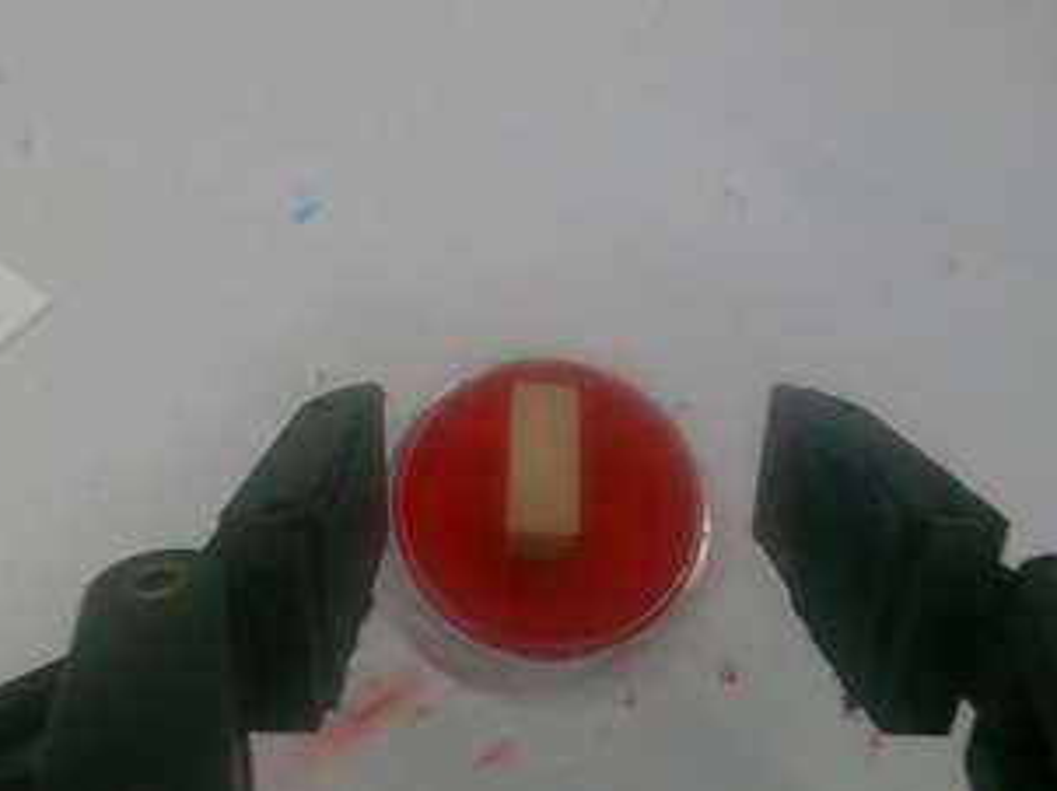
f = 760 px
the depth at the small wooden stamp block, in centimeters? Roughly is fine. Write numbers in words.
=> Sixteen centimetres.
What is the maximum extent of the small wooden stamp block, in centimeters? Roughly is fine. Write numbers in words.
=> Four centimetres.
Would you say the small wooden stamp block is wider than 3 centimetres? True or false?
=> False.
